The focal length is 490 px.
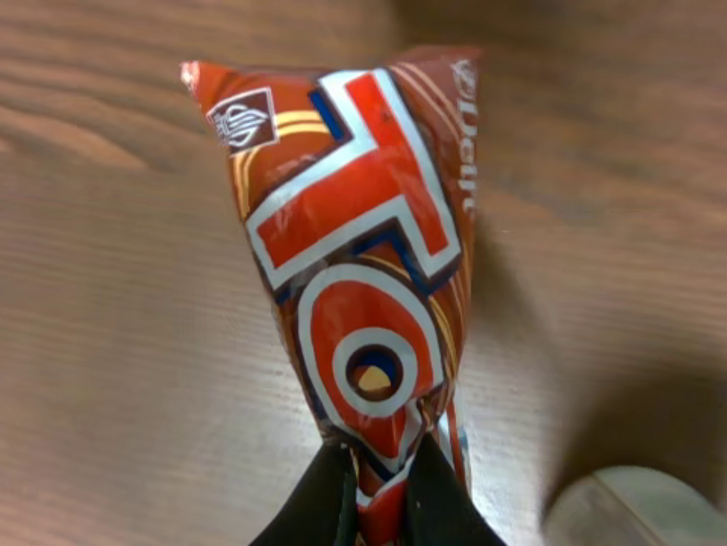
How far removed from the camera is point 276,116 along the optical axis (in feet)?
0.248

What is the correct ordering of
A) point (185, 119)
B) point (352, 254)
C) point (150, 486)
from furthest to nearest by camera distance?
point (150, 486)
point (185, 119)
point (352, 254)

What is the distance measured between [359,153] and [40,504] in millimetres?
246

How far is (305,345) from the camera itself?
7.7 centimetres

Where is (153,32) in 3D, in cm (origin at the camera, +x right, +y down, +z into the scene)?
(-8.2, -9.4, 19.2)

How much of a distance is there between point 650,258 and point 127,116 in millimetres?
209

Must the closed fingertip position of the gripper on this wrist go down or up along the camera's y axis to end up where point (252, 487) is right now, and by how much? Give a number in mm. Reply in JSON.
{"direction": "down", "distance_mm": 58}

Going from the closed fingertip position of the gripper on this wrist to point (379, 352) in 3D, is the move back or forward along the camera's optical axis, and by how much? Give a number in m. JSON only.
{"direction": "back", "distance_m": 0.021}

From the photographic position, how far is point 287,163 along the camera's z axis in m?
0.075

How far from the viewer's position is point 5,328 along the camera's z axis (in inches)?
8.54

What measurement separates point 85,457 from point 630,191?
25.2 centimetres

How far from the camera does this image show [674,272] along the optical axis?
17.8cm

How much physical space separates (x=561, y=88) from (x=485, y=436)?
134 millimetres

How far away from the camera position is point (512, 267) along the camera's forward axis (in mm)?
185

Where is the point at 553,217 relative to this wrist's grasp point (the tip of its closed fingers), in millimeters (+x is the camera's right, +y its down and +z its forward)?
(70, -54, 86)

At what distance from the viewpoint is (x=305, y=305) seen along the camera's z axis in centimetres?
7.6

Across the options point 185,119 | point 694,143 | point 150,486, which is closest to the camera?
point 694,143

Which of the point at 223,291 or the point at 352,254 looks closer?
the point at 352,254

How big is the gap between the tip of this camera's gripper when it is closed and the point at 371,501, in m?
0.020

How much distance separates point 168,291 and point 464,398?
12.8cm

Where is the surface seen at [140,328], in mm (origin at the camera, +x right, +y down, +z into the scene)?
(-94, 23, 208)

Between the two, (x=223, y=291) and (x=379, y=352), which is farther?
(x=223, y=291)

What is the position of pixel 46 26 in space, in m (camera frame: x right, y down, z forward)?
(-0.127, -0.098, 0.197)

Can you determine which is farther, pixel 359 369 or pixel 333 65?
pixel 333 65

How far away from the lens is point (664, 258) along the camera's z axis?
178 mm

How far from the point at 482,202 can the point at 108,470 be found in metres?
0.199

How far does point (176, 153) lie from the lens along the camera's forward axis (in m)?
0.197
